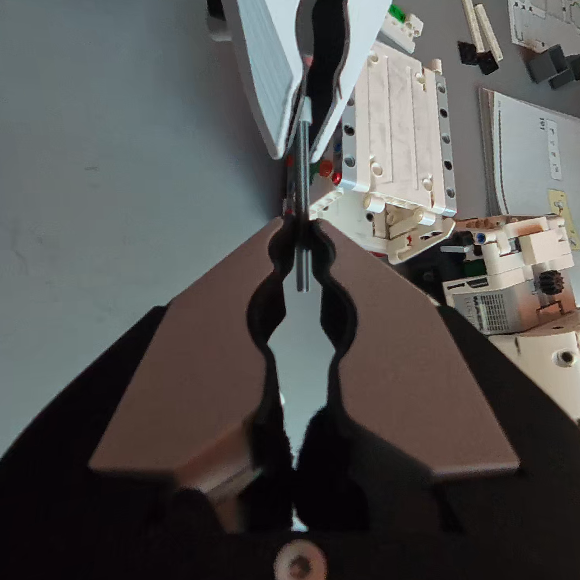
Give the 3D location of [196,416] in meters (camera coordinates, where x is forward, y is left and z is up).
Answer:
(0.074, 0.015, -0.021)

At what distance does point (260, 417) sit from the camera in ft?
0.240

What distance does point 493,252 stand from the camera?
217 mm

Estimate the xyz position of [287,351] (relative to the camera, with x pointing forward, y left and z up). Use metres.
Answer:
(0.244, 0.000, -0.033)

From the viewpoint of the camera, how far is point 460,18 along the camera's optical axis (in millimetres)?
333

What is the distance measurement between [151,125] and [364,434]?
0.201 metres

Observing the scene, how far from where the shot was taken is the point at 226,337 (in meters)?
0.089

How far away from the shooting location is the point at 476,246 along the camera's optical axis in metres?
0.236

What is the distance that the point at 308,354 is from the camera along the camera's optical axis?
24.9 centimetres

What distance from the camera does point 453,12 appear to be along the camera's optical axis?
330 millimetres

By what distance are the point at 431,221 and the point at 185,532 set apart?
189 mm

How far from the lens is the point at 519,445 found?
67 millimetres

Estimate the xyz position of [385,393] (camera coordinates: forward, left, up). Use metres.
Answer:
(0.076, -0.017, -0.018)

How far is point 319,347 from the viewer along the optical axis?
0.829ft
